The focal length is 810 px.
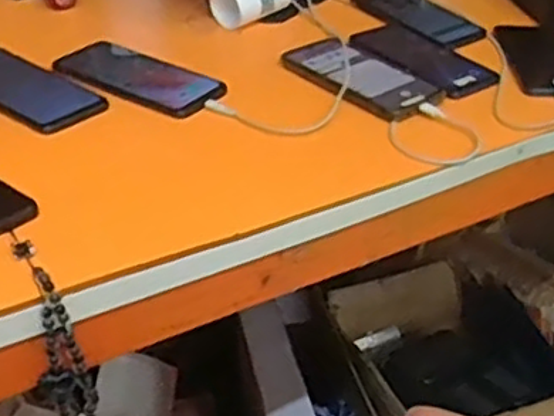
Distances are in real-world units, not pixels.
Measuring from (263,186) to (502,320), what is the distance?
63.6 cm

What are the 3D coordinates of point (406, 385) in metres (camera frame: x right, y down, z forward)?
(0.174, 0.238, 1.067)

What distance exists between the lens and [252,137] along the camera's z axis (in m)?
0.74

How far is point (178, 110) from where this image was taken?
0.78 m

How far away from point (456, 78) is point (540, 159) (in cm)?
12.7

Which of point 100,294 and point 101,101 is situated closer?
point 100,294

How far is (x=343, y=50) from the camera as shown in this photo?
0.87m

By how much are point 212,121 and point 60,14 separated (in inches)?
11.28

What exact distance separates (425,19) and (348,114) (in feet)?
0.84

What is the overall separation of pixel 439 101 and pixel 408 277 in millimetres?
582

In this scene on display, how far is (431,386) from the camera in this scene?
106.9cm

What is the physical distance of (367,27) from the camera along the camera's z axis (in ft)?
3.13

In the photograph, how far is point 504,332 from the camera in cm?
117.7

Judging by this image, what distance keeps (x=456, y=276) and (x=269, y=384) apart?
399 millimetres

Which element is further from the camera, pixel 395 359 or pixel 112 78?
pixel 395 359

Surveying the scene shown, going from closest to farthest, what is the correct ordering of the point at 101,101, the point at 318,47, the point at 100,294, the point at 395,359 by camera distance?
the point at 100,294 → the point at 101,101 → the point at 318,47 → the point at 395,359

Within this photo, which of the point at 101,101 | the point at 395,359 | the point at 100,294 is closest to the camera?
the point at 100,294

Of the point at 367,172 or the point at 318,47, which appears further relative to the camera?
the point at 318,47

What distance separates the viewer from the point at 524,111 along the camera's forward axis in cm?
79.4

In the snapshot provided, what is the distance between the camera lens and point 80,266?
1.926ft

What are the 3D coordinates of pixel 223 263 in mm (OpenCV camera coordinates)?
(-40, 42, 622)

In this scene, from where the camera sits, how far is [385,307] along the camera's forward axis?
51.33 inches

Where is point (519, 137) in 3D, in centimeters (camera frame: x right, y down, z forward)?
(23.3, -6.8, 76.2)
